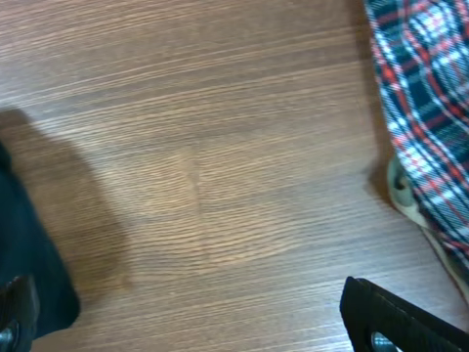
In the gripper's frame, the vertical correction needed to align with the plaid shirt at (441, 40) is 6.5 cm up.
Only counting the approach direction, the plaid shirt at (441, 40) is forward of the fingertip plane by 19.3 cm.
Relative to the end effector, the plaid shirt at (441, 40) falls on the right.
